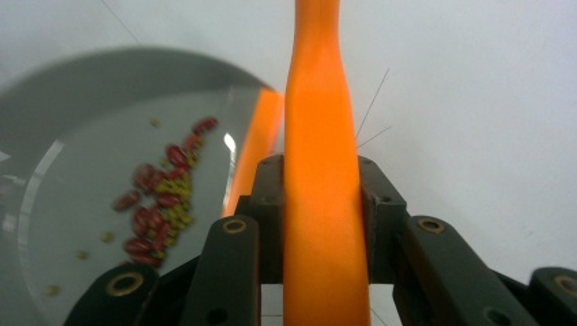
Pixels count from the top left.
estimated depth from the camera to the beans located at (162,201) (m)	0.166
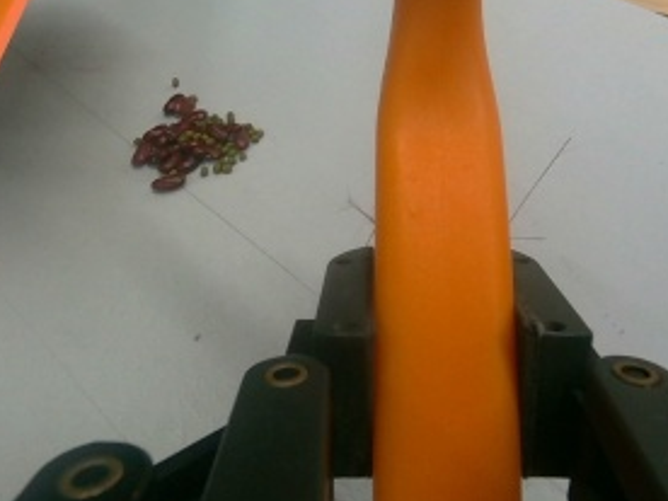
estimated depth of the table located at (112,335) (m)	0.229
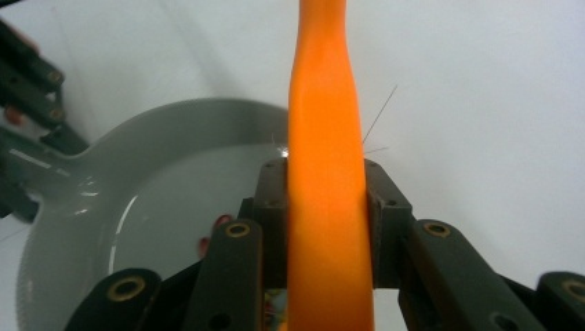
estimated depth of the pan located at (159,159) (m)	0.202
